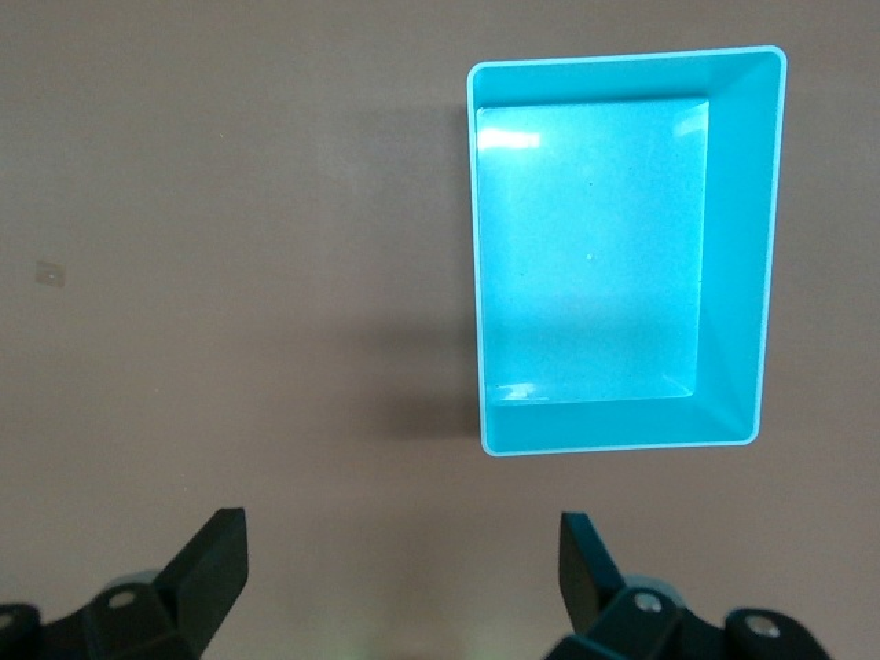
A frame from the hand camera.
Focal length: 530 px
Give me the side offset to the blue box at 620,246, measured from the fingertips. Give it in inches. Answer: right: 7.4 inches
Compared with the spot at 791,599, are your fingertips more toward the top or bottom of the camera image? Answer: top
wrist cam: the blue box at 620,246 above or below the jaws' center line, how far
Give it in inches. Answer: up: 4.0 inches
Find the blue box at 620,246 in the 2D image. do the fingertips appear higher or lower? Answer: lower
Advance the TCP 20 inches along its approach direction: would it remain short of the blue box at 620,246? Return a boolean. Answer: false
